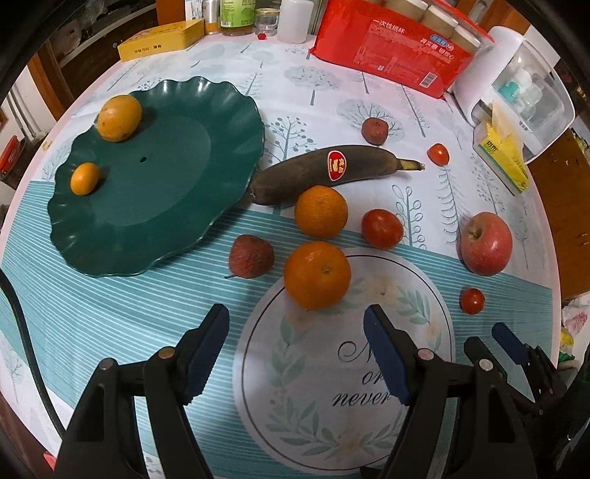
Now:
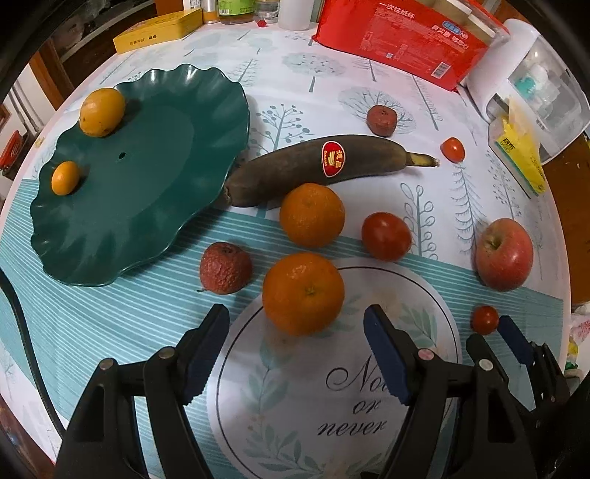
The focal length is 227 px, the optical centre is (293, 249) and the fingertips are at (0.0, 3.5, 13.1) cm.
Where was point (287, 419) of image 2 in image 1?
[306, 391]
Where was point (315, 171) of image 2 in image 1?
[323, 176]
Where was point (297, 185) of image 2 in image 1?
[308, 187]
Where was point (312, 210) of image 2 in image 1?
[322, 207]
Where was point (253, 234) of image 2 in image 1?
[271, 229]
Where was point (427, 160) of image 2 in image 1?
[414, 165]
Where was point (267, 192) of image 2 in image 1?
[285, 193]
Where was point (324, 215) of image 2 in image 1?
[332, 211]
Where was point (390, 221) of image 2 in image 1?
[385, 217]
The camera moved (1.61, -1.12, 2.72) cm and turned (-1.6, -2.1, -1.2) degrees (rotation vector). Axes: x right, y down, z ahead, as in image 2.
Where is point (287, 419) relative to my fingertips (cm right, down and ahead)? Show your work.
Match in image 1: (306, 391)
Lens distortion: too large to triangulate
Depth by eye ≈ 11.8 cm
Right of the camera ≈ -0.4 cm
Down from the camera ≈ 11.1 cm
From the fingertips = (right, down, depth) - fingertips = (-0.4, 11.1, 11.8) - (0.0, 3.5, 13.1) = (-0.4, 7.6, -1.3) cm
Would closing now pinch that exact spot? no
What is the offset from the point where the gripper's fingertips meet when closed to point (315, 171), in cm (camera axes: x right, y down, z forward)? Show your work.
Match in image 1: (323, 176)
Lens distortion: small
Corrected for the turn = (323, 176) rotated by (1.6, 2.1, 1.2) degrees = (333, 169)
Disparity in x = 333 - 315 = 18 px
Pixels from centre = 333 - 293 = 40 px
Depth = (focal length * move right - pixels from centre * move ahead) / disparity = (227 * 1.61 - 40 * 2.72) / 18 = (365.47 - 108.8) / 18 = 256.67 / 18 = 14.3 cm
Right of the camera ≈ 1.4 cm
Down from the camera ≈ -5.1 cm
From the fingertips = (right, down, depth) - fingertips = (1.4, -5.1, 14.3) - (0.0, 3.5, 13.1) = (1.4, -8.6, 1.2) cm
Would closing now pinch that exact spot? no
